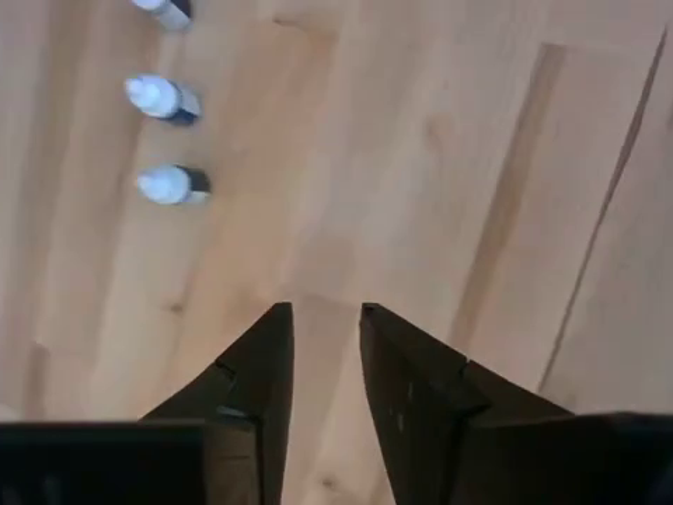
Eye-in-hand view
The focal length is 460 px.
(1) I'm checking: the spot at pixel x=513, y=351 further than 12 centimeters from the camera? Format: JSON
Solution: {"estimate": true}
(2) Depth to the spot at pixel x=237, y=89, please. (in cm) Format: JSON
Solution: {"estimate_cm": 22.2}
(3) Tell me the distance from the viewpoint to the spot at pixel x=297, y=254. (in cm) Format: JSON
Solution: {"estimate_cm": 22.4}
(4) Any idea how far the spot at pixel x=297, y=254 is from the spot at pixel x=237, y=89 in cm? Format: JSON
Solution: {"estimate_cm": 8.7}
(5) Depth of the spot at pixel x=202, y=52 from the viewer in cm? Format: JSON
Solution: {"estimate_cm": 22.3}
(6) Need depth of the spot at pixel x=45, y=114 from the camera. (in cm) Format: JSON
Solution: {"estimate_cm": 23.9}
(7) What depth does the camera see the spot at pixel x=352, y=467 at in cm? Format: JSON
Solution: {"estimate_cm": 22.9}
